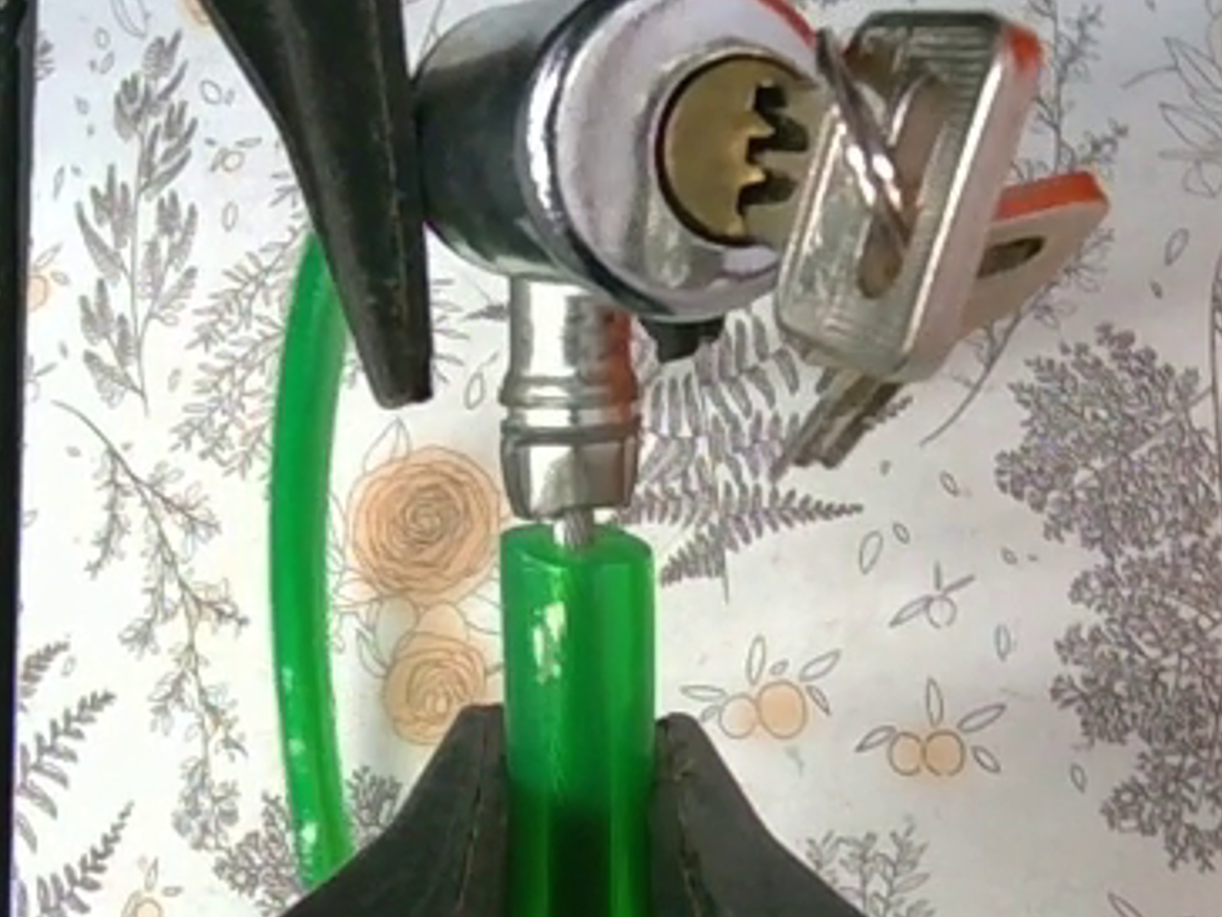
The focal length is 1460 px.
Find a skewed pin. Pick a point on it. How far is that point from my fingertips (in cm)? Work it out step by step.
Where the fingertips would meet: pixel (586, 746), depth ≈ 14.9 cm
Skewed pin: pixel (562, 401), depth ≈ 11.1 cm
Forward = object depth - fingertip depth = 11.1 - 14.9 = -3.8 cm
Right of the fingertips ≈ -0.2 cm
Down from the fingertips ≈ -3.1 cm
Straight-line distance = √(forward² + right² + down²) = √((-3.8)² + (-0.2)² + (-3.1)²) = 4.9 cm
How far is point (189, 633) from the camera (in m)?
0.367
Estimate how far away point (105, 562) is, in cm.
37.7
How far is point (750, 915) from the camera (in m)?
0.091
